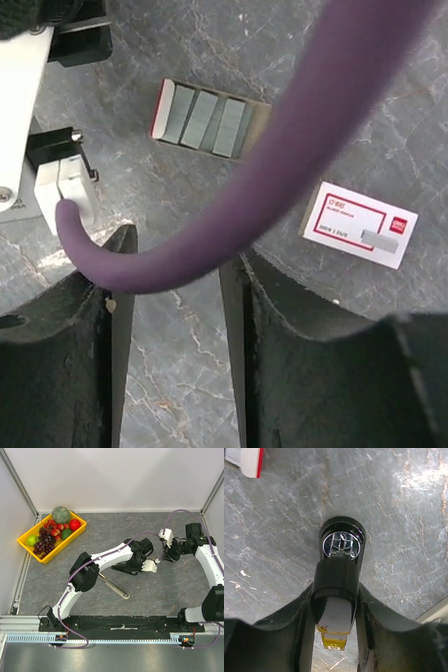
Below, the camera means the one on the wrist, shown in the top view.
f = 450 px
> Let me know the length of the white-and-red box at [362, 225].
7.0 centimeters
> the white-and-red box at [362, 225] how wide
3.9 centimeters
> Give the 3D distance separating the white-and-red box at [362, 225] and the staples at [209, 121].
12.0 centimeters
